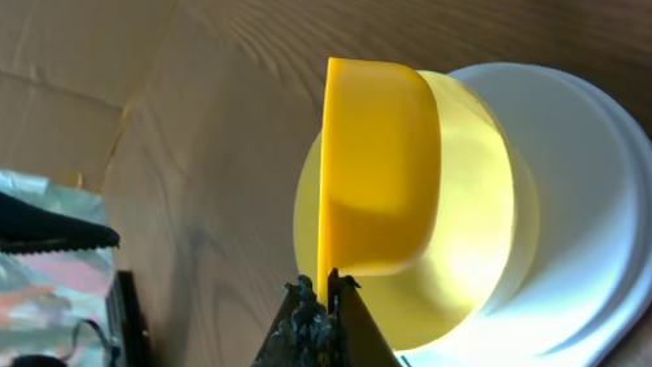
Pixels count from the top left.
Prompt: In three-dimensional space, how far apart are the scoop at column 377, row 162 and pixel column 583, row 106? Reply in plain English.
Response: The actual distance between the scoop at column 377, row 162 and pixel column 583, row 106 is close to 11.3 centimeters.

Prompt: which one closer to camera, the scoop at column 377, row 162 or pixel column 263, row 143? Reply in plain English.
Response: For the scoop at column 377, row 162 versus pixel column 263, row 143, closer to the camera is the scoop at column 377, row 162.

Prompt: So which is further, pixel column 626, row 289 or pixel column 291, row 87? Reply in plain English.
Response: Of pixel column 626, row 289 and pixel column 291, row 87, the more distant from the viewpoint is pixel column 291, row 87.

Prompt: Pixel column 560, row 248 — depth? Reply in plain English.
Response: In camera coordinates, pixel column 560, row 248 has a depth of 16.8 centimeters.

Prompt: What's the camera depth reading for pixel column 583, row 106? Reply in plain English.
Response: From the lens, pixel column 583, row 106 is about 17.2 centimeters away.

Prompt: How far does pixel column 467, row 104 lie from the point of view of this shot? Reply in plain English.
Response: Relative to the camera, pixel column 467, row 104 sits at a depth of 16.8 centimeters.

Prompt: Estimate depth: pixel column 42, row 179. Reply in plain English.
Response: The distance from the camera to pixel column 42, row 179 is 87.4 centimeters.

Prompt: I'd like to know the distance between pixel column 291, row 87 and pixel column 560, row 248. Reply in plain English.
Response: The straight-line distance between pixel column 291, row 87 and pixel column 560, row 248 is 30.0 centimeters.

